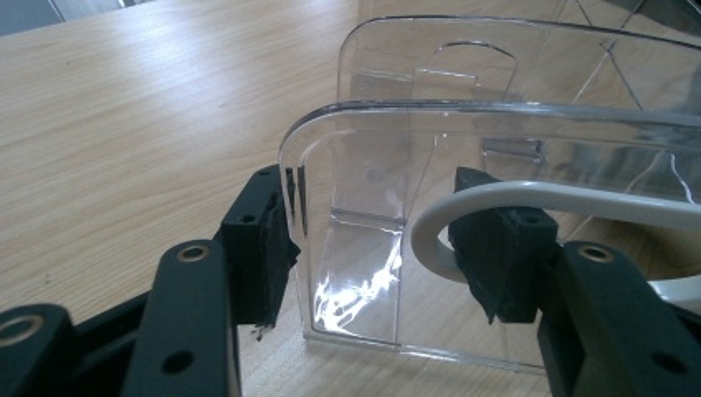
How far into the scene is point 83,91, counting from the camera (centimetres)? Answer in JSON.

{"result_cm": 28.8}

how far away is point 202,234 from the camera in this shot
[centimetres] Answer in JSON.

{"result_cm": 21.2}

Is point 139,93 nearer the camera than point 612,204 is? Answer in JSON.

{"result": false}

